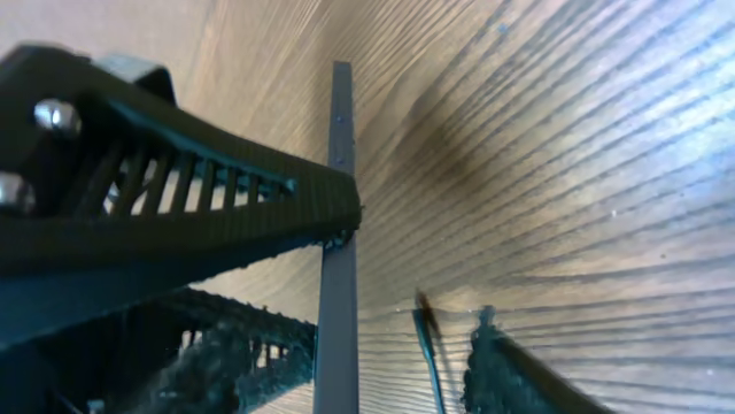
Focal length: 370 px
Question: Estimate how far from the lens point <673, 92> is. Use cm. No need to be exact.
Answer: 12 cm

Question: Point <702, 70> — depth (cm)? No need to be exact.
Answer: 11 cm

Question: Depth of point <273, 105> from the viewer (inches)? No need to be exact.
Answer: 13 in

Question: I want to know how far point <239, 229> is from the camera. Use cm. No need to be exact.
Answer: 7 cm

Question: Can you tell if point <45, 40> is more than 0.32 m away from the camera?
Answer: yes

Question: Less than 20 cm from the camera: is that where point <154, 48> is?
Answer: no

